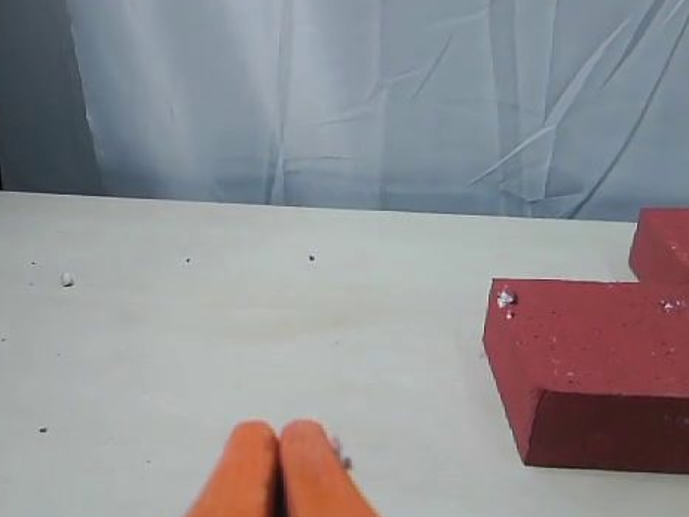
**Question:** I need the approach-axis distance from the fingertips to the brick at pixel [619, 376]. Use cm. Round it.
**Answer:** Roughly 24 centimetres ahead of the tips.

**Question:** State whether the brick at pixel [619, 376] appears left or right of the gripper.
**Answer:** I'd say right.

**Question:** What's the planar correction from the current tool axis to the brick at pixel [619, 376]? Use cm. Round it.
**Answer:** Move 18 centimetres right and 11 centimetres down.

